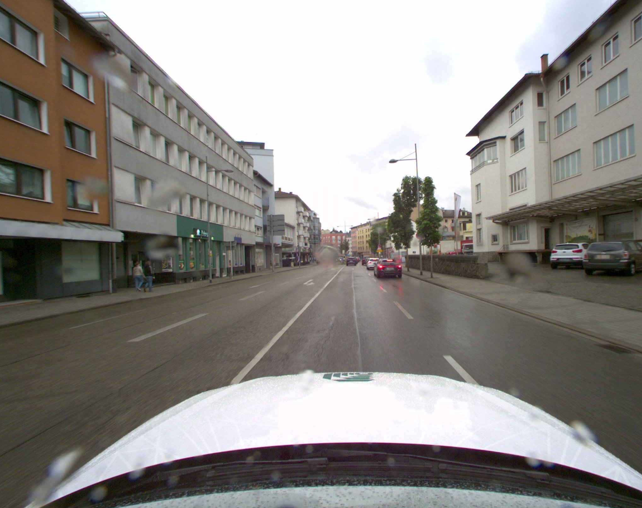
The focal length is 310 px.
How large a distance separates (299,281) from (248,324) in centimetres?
1381

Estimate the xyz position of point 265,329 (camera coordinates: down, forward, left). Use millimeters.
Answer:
(1629, 6844, 1180)

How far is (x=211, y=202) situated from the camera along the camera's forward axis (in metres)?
28.9

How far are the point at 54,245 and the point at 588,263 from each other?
24.3 meters

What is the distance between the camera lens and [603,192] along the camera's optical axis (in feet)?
60.8

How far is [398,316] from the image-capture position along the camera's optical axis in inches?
316

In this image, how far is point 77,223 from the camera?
1532cm

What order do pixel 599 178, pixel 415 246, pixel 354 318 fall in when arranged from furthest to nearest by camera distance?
pixel 415 246 > pixel 599 178 > pixel 354 318

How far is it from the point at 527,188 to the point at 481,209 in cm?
702

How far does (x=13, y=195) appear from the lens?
12144 mm

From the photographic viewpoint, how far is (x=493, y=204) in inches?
1363

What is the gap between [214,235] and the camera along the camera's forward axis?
29.4 meters

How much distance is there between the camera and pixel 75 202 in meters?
15.5

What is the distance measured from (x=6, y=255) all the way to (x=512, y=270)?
25.2m

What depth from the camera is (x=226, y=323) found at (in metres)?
7.63

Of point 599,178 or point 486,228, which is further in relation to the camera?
point 486,228

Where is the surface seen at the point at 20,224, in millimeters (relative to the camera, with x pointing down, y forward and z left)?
(-1033, 11990, 10815)

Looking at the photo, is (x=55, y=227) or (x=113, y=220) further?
(x=113, y=220)

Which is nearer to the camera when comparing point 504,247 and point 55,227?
point 55,227

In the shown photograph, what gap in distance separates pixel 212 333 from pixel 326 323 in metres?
2.53

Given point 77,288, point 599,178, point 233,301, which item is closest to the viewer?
point 233,301

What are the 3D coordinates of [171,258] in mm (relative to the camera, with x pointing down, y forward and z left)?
(354, 23209, 10739)

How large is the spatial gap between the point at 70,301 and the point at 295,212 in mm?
58716
